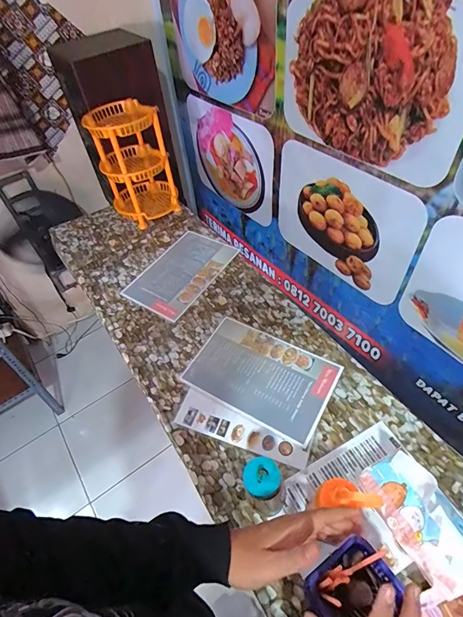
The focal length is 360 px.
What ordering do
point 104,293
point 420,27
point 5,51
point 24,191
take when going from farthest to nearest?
point 24,191 → point 5,51 → point 104,293 → point 420,27

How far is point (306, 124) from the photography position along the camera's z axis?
1122mm

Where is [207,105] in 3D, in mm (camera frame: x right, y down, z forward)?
(-99, -838, 1477)

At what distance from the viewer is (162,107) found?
153.2cm

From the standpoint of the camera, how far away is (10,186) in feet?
4.828

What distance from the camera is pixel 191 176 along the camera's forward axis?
194.6 centimetres

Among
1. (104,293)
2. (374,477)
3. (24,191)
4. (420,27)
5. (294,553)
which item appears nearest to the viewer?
(294,553)

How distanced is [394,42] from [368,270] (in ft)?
2.084

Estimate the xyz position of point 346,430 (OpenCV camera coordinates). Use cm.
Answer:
(24.0, 25.5, 74.8)

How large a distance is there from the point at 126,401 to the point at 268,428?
3.793 ft

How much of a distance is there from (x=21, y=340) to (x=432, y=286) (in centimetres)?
174.3

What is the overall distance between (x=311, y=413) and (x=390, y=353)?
712mm

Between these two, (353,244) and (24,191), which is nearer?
(353,244)

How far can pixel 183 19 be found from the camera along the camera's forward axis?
4.305 feet

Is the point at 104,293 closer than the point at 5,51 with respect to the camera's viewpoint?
Yes

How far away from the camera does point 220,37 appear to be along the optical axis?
1216mm

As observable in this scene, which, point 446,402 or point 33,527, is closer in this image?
point 33,527

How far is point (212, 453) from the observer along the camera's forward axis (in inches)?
29.28

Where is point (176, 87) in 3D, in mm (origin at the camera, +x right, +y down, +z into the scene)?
(-252, -1015, 1648)

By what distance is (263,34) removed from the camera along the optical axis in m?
1.086

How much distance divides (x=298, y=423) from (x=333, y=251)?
75.3 cm

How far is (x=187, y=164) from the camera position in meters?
1.877

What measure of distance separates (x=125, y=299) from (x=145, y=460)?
2.655ft
